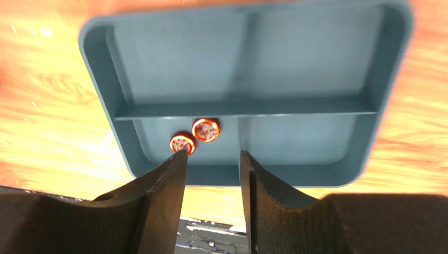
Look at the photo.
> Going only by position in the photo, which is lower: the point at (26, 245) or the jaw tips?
The point at (26, 245).
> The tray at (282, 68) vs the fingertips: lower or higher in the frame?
Higher.
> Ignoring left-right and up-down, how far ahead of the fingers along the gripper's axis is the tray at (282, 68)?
7.0 centimeters.
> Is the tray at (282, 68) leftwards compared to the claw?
no
